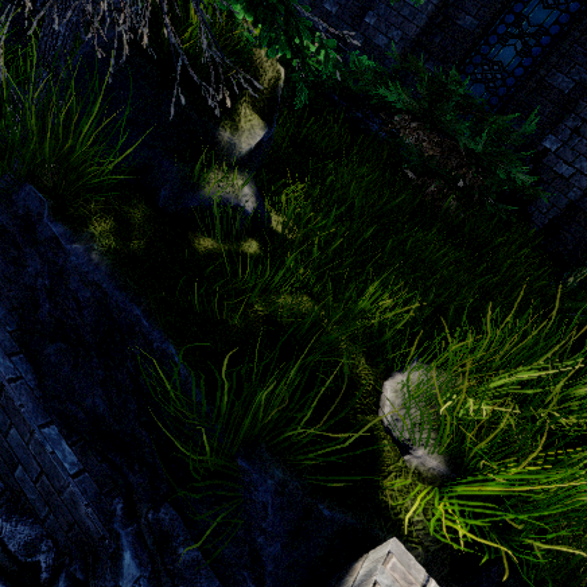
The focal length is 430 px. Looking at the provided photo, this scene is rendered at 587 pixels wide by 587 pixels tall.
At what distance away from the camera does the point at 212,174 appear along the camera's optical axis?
362 cm

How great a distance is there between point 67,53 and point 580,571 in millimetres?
4810

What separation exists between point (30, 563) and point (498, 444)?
3031 millimetres

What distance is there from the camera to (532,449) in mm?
2787

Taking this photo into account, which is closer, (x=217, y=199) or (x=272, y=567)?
(x=272, y=567)

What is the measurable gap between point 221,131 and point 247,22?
4.27ft

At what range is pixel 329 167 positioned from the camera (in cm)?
547

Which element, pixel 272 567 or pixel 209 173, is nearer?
pixel 272 567

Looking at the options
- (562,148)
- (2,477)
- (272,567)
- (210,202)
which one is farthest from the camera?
(562,148)

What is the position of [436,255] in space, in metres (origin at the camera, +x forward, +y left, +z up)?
(4.71, -1.47, 0.39)

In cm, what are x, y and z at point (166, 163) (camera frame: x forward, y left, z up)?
(358, 109, 109)

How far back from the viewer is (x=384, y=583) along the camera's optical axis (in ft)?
5.71

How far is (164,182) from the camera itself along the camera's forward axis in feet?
11.5

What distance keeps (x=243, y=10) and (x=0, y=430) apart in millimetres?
3845

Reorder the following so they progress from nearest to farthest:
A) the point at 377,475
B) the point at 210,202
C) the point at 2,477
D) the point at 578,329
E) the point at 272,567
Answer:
the point at 272,567, the point at 377,475, the point at 2,477, the point at 210,202, the point at 578,329

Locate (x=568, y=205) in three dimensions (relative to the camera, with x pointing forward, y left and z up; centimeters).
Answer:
(739, -430, 138)

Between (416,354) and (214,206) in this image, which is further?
(214,206)

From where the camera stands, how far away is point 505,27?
759 centimetres

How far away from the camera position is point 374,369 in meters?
3.19

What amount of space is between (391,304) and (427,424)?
0.91 m

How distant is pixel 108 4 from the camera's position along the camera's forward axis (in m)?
7.19

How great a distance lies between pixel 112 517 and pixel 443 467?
78.4 inches

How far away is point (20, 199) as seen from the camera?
2.71 meters
